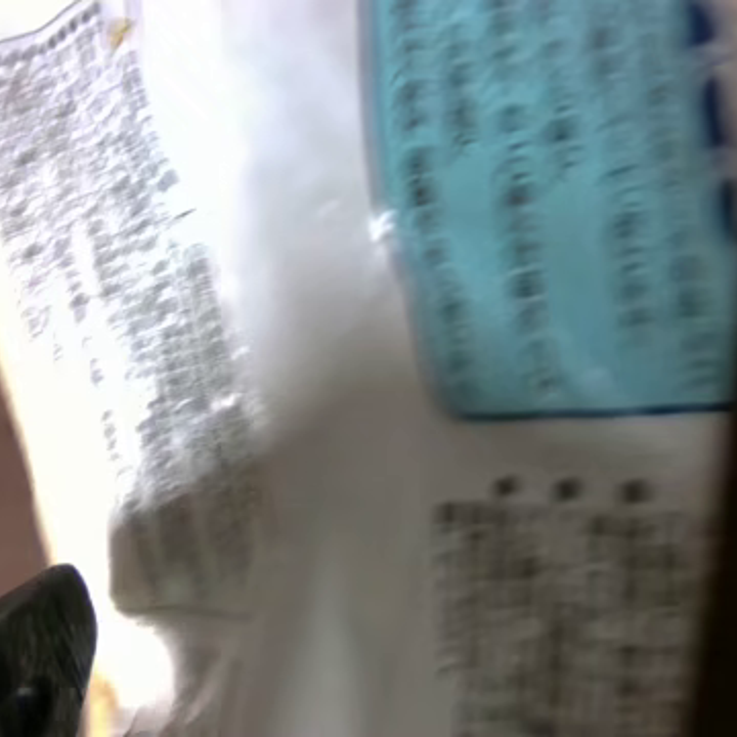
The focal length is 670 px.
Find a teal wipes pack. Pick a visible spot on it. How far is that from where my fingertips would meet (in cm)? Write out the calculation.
Where the fingertips would meet: pixel (410, 609), depth ≈ 9.5 cm
Teal wipes pack: pixel (551, 125), depth ≈ 6.5 cm
Forward = object depth - fingertip depth = 6.5 - 9.5 = -3.0 cm
Right of the fingertips ≈ 1.4 cm
Down from the fingertips ≈ -5.8 cm
Distance = √(forward² + right² + down²) = √((-3.0)² + 1.4² + (-5.8)²) = 6.7 cm
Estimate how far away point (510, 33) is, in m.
0.07
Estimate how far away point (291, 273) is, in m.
0.08
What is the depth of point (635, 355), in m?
0.06
